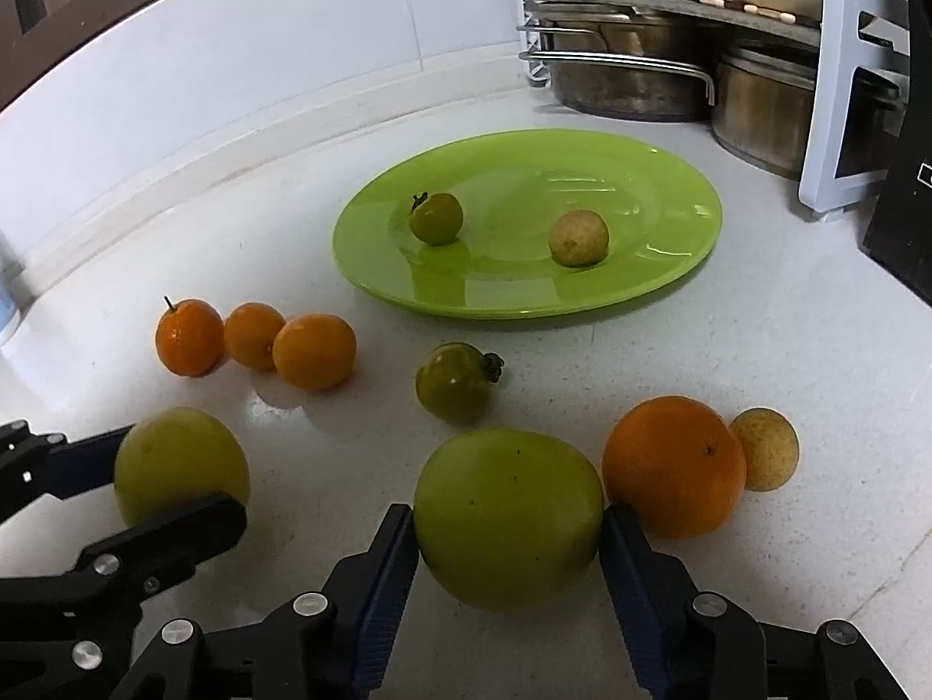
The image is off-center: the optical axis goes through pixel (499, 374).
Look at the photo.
Q1. Tell me the coordinates of the greener apple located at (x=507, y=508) in the camera's frame of reference, where the axes are x right, y down, z forward, in centimetres.
A1. (0.0, 2.6, 9.7)

